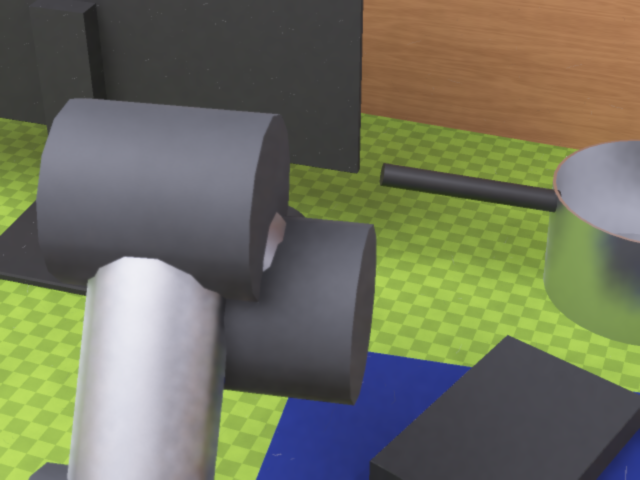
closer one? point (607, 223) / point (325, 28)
point (325, 28)

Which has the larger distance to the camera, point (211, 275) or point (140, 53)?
point (140, 53)

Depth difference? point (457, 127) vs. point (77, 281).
811 mm

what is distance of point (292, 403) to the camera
1007 mm

